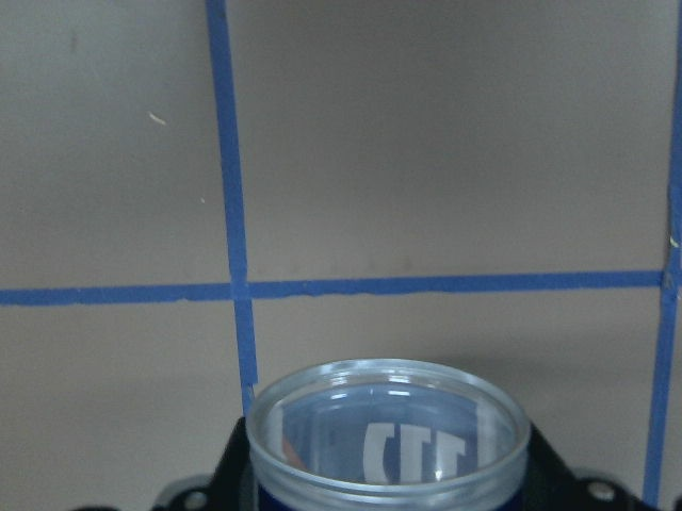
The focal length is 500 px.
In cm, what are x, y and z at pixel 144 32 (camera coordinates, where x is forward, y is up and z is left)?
(24.7, 11.3, 9.9)

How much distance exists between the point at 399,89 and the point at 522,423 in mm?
173

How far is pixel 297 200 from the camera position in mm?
264

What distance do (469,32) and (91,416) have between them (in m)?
0.297

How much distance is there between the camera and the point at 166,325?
27.7 centimetres

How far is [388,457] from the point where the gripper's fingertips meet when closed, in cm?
3.9

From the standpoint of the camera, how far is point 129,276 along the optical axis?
271mm

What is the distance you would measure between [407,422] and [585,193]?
0.161 m

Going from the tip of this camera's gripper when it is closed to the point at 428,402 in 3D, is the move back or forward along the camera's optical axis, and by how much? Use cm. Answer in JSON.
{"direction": "forward", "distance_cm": 3.5}

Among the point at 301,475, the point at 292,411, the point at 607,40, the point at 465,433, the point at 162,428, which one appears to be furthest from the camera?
the point at 162,428

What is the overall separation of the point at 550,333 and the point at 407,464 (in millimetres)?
133

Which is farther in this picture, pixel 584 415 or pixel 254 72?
pixel 584 415

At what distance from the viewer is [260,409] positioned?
0.153 meters

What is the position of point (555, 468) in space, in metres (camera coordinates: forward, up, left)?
(0.118, -0.051, -0.051)

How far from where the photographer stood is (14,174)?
26.0cm

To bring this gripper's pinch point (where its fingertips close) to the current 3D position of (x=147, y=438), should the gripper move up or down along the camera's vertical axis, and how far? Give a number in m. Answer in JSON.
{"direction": "down", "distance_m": 0.048}

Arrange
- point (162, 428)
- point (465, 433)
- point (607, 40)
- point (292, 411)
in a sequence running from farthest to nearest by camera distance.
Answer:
point (162, 428), point (607, 40), point (465, 433), point (292, 411)

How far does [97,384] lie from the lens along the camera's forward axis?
283 millimetres

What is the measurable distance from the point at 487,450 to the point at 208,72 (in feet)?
0.708

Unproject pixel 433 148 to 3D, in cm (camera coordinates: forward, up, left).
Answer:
(26.0, 5.7, -4.8)

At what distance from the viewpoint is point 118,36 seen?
0.813 feet

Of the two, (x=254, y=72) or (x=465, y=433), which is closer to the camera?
(x=465, y=433)

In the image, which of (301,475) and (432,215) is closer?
(301,475)

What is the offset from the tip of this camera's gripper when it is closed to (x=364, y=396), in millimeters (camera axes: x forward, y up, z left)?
(34, 3, 3)

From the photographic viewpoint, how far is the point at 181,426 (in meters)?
0.288

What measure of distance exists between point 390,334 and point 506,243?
0.081 metres

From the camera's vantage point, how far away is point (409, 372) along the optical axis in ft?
0.649
